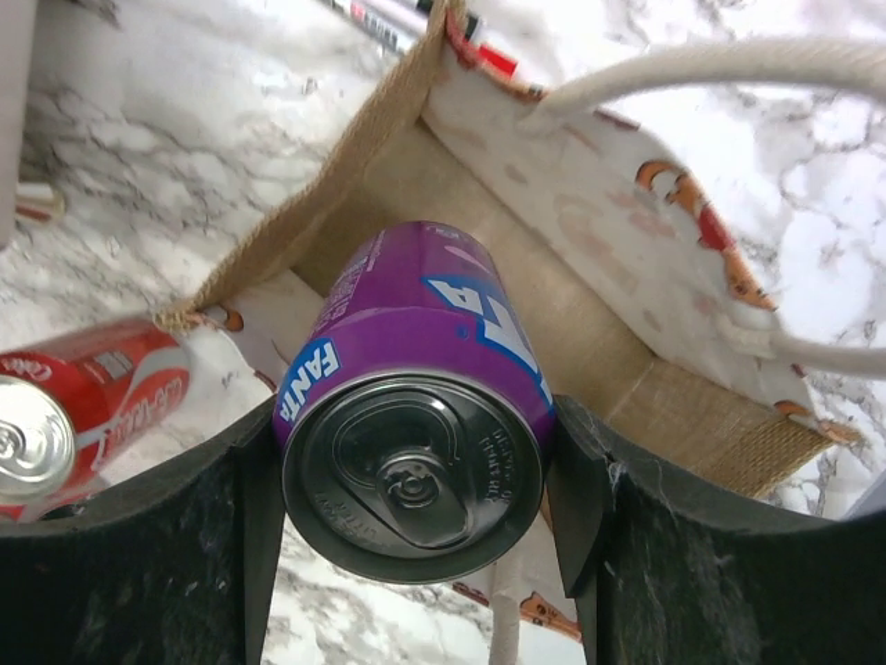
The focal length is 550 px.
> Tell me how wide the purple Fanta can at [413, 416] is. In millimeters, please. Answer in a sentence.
The breadth of the purple Fanta can at [413, 416] is about 60 millimeters.
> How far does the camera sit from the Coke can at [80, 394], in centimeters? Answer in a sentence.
Measured from the camera, the Coke can at [80, 394] is 22.0 centimeters away.
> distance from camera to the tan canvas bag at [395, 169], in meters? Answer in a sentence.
The tan canvas bag at [395, 169] lies at roughly 0.310 meters from the camera.
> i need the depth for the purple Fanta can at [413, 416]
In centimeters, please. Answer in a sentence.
Along the camera's viewing axis, the purple Fanta can at [413, 416] is 11.0 centimeters out.
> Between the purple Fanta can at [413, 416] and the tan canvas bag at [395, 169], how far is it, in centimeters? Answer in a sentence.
The Euclidean distance from the tan canvas bag at [395, 169] to the purple Fanta can at [413, 416] measures 23.0 centimeters.
